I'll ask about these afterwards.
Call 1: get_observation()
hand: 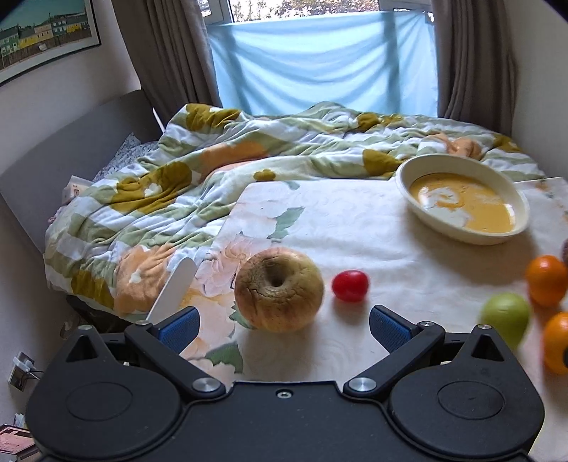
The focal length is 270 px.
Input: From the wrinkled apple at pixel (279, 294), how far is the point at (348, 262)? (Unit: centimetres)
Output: 10.7cm
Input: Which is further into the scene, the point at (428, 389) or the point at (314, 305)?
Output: the point at (314, 305)
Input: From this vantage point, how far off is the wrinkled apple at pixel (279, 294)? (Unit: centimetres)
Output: 19.0cm
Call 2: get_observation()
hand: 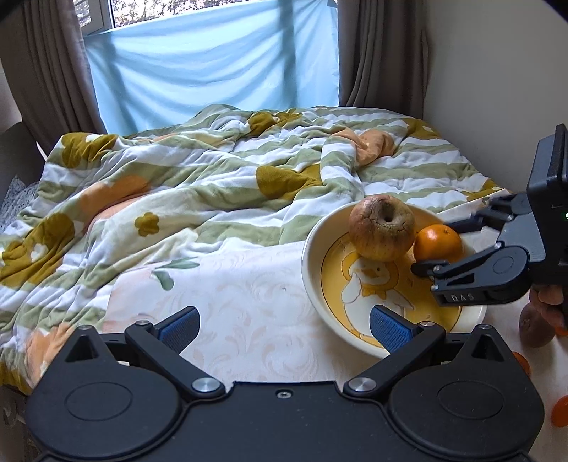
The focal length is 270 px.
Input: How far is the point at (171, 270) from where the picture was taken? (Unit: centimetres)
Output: 29.6cm
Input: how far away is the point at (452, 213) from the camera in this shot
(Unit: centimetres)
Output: 35.2cm
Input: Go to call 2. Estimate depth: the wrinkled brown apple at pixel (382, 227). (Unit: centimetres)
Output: 23.6cm
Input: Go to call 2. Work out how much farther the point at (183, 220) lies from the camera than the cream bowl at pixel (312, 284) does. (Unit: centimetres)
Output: 37.4cm
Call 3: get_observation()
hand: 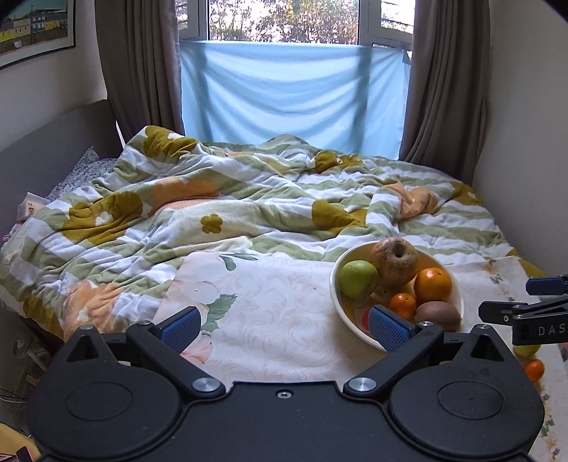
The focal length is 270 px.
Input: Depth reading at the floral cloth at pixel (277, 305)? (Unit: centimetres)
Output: 34.9cm
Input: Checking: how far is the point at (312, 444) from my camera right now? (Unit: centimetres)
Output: 4.3cm
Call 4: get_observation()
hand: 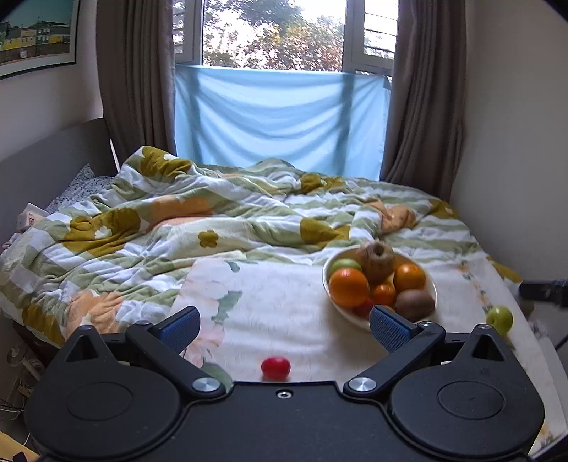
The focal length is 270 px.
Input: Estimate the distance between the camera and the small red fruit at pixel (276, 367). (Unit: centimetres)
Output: 28.8cm
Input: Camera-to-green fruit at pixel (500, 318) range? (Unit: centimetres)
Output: 31.6cm
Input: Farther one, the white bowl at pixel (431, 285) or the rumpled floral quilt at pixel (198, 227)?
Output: the rumpled floral quilt
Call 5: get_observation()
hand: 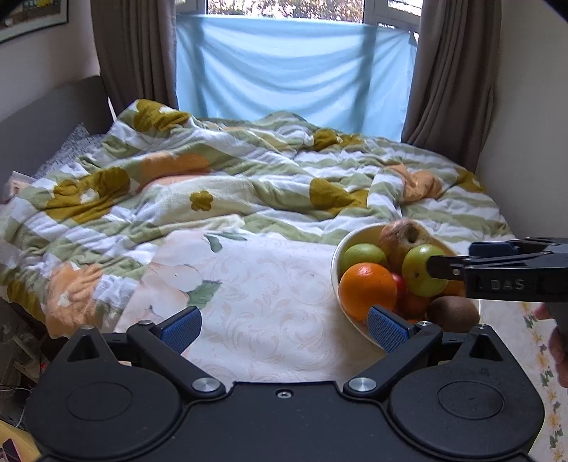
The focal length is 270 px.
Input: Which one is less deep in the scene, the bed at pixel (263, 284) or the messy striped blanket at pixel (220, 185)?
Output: the bed
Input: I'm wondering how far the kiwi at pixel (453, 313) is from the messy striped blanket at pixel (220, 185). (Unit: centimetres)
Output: 64.1cm
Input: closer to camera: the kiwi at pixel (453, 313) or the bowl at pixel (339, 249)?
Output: the kiwi
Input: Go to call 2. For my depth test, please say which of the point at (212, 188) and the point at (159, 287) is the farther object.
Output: the point at (212, 188)
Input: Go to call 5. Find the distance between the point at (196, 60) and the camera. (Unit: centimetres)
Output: 114.5cm
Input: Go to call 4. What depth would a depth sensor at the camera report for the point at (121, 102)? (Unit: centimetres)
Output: 115.6cm
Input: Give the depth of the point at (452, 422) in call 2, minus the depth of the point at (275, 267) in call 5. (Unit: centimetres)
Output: -28.7cm
